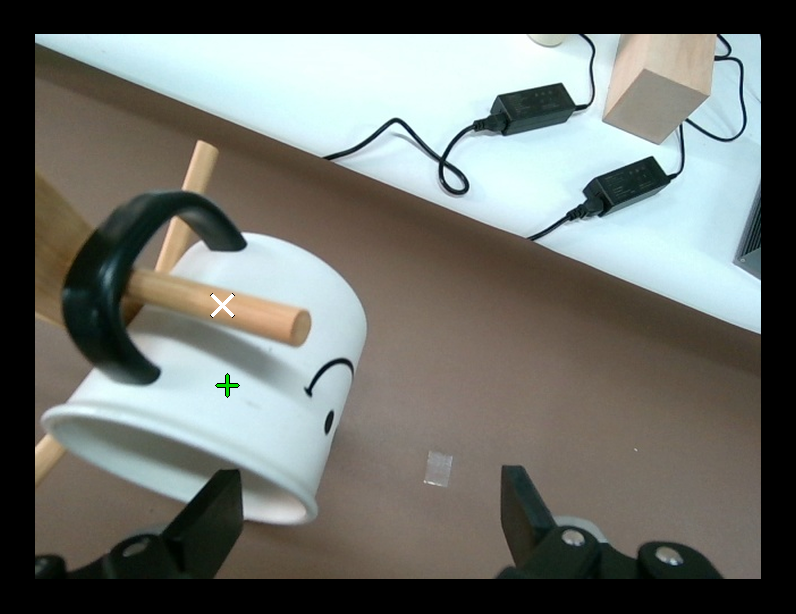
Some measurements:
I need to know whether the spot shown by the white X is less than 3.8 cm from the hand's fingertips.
no
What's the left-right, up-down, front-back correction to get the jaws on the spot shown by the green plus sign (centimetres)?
Head 4.2 cm to the left, 4.3 cm up and 2.9 cm back.
